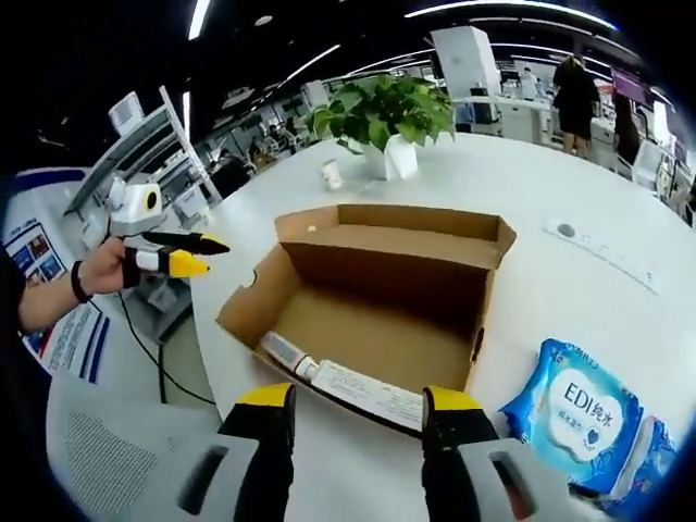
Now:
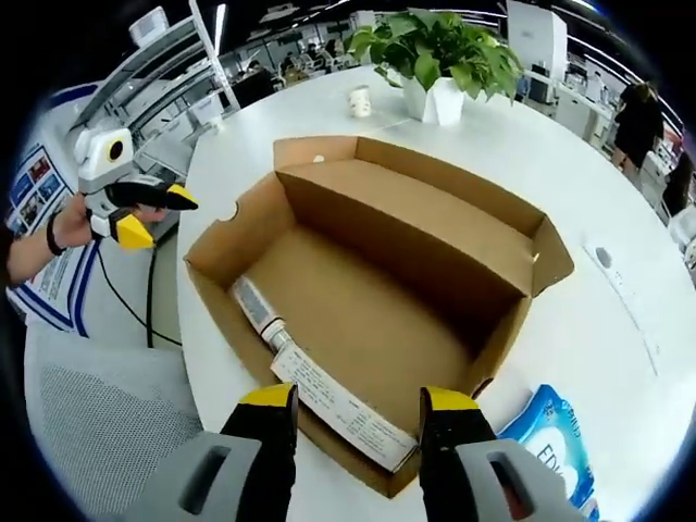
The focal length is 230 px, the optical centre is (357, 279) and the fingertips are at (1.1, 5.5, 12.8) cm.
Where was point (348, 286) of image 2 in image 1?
[360, 320]
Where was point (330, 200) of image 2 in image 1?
[328, 255]
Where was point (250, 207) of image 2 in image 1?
[265, 274]
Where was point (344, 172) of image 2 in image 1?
[335, 233]
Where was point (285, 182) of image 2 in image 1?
[289, 250]
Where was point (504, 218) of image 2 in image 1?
[469, 234]
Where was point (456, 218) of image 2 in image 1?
[429, 243]
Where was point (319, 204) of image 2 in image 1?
[320, 262]
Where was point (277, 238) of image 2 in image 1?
[289, 301]
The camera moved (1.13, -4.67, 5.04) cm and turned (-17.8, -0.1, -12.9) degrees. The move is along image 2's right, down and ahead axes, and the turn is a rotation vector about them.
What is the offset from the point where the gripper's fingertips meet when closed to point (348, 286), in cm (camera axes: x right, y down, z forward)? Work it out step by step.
Match in image 1: (360, 320)
Lens distortion: small
Corrected for the turn = (360, 320) rotated by (17.8, 0.1, 12.9) degrees = (359, 248)
Parallax in y = 248 − 286 = -38 px
Pixels from centre = 248 − 279 = -31 px
Depth = (focal length × move down − pixels from centre × move ahead) / parallax = (230 × (-4.67) − (-31) × 5.04) / (-38) = (-1074.1 − (-156.24)) / (-38) = -917.86 / (-38) = 24.2 cm
Right of the camera = (x − centre x) × depth / focal length = (348 − 357) × 24.2 / 230 = -0.9 cm
Down from the camera = (y − centre y) × depth / focal length = (286 − 279) × 24.2 / 230 = 0.7 cm
Offset = (right, down, depth) − fingertips = (-0.9, 0.7, 24.2) − (1.1, 5.5, 12.8) = (-2.0, -4.8, 11.4) cm
Would closing now pinch that exact spot? no
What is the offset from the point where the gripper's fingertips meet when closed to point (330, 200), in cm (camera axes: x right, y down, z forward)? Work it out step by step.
Match in image 1: (328, 255)
Lens distortion: too large to triangulate
Depth by eye ≈ 22.0 cm
Right of the camera ≈ -2.8 cm
Down from the camera ≈ -7.9 cm
Offset = (right, down, depth) − fingertips = (-2.8, -7.9, 22.0) − (1.1, 5.5, 12.8) = (-3.9, -13.4, 9.2) cm
Would closing now pinch that exact spot? no
